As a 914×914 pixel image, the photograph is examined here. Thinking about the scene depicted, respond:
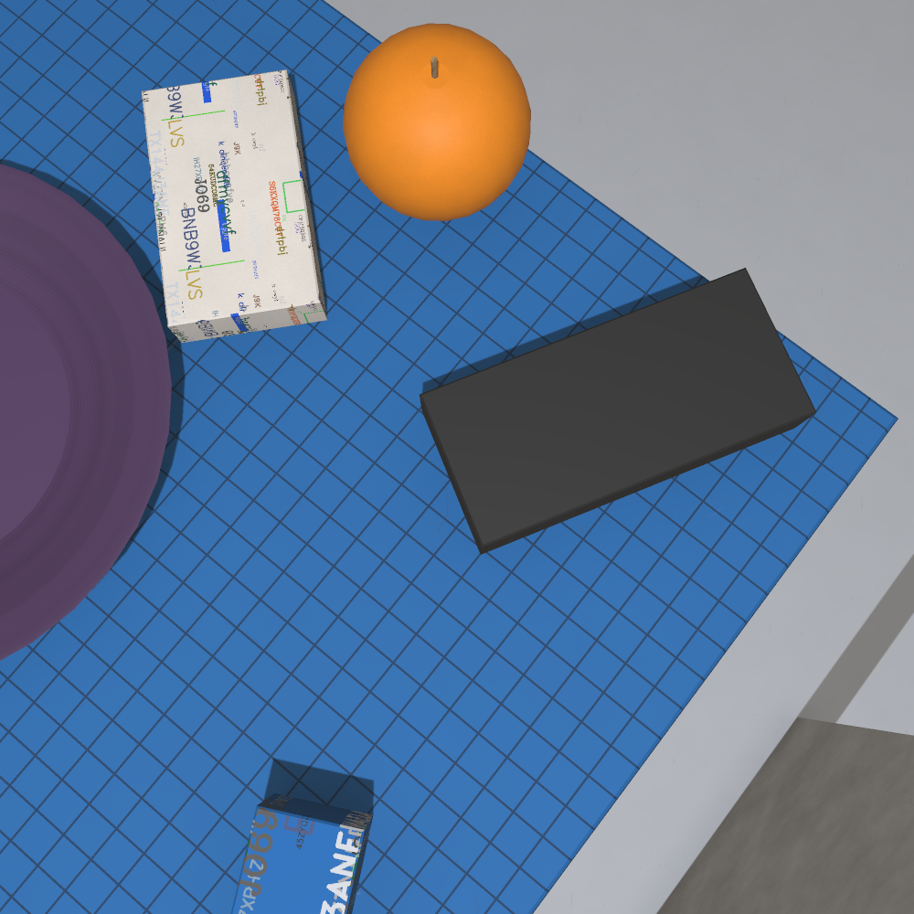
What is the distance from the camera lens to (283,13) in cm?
46.5

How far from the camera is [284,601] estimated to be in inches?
16.15

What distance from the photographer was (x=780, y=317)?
1.321m

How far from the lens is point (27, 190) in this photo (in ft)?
1.392

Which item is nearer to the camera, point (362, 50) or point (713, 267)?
point (362, 50)

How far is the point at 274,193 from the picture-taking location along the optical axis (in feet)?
1.383

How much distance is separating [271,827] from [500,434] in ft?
0.550

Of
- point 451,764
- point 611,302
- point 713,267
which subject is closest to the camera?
point 451,764

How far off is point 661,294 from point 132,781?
0.296 meters

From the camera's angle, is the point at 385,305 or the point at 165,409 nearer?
the point at 165,409

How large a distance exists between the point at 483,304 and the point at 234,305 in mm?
106

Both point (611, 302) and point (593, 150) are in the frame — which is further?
point (593, 150)

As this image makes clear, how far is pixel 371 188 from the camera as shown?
0.410 metres

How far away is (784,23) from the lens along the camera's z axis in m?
1.409

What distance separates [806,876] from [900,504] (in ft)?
1.797

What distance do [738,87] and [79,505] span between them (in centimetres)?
124.1

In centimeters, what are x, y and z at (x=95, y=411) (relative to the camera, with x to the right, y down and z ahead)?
(-15.0, -1.9, 41.8)

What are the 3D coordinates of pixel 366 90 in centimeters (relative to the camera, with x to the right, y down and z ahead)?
(-3.5, -14.2, 38.8)

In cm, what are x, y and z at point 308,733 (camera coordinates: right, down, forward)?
(-5.9, 11.0, 40.0)

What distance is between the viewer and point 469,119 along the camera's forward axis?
38.0 centimetres

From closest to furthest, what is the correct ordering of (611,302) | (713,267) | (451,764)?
(451,764), (611,302), (713,267)

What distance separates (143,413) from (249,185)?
0.106 meters

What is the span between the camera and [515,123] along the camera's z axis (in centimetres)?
39.2
